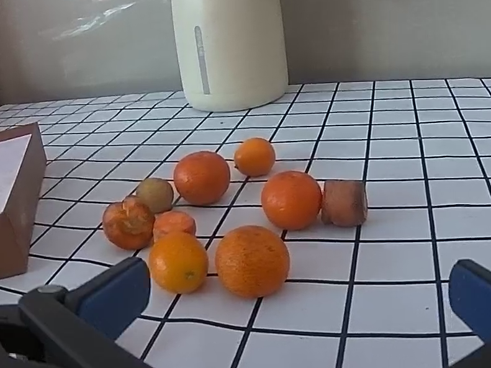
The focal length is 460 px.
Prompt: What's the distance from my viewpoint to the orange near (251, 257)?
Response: The camera is 9.1 inches from the orange near (251, 257).

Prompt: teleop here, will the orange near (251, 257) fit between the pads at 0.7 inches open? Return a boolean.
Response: false

